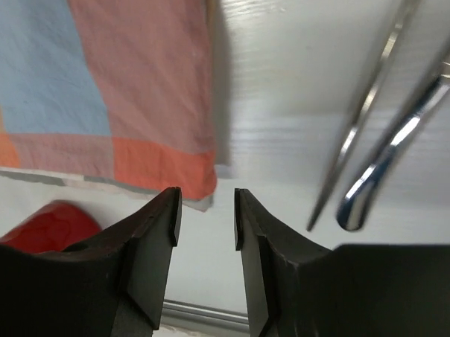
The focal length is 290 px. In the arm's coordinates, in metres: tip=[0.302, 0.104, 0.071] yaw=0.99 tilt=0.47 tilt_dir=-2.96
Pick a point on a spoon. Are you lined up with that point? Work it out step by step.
Spoon: pixel (394, 152)
Spot straight below the gripper: (239, 144)
Error right in the image ≈ 0.092 m
Error up in the image ≈ 0.011 m, ignoring height (the point only appears below the landing spot because of the viewpoint)
Image right, in the arm's axes = (cos(yaw), sin(yaw)) = (cos(0.99), sin(0.99)) = (0.549, 0.836)
Image up, in the arm's axes = (-sin(yaw), cos(yaw)) = (-0.836, 0.549)
Move = error right × image right + error up × image up = 0.092 × (0.549, 0.836) + 0.011 × (-0.836, 0.549) = (0.041, 0.083) m
Goal = tip + move = (0.302, 0.104) + (0.041, 0.083) = (0.343, 0.187) m
Length of the move = √(0.041² + 0.083²) = 0.093 m
Lined up (within 0.02 m)? 0.093 ≥ 0.02, so no
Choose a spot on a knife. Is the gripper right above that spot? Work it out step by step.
Knife: pixel (357, 129)
Spot straight below the gripper: (239, 144)
Error right in the image ≈ 0.069 m
Error up in the image ≈ 0.022 m
Image right, in the arm's axes = (cos(yaw), sin(yaw)) = (cos(0.99), sin(0.99)) = (0.549, 0.836)
Image up, in the arm's axes = (-sin(yaw), cos(yaw)) = (-0.836, 0.549)
Move = error right × image right + error up × image up = 0.069 × (0.549, 0.836) + 0.022 × (-0.836, 0.549) = (0.019, 0.070) m
Goal = tip + move = (0.302, 0.104) + (0.019, 0.070) = (0.321, 0.174) m
Length of the move = √(0.019² + 0.070²) = 0.073 m
Lined up (within 0.02 m)? 0.073 ≥ 0.02, so no
